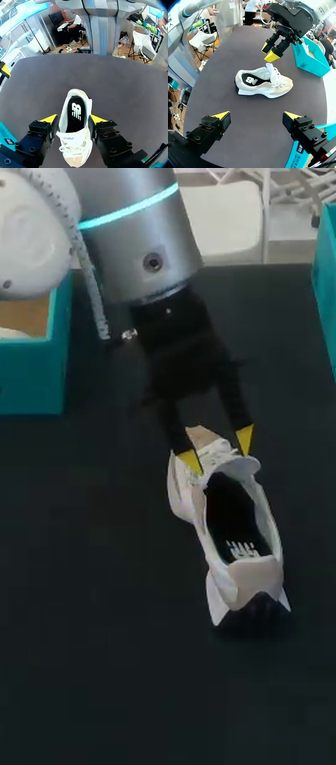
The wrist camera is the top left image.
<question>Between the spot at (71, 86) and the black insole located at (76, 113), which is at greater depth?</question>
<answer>The spot at (71, 86)</answer>
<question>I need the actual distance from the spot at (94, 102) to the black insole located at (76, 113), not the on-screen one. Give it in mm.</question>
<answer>106 millimetres</answer>
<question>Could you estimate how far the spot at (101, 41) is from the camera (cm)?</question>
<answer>62.3 centimetres</answer>
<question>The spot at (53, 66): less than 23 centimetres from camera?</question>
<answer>No</answer>
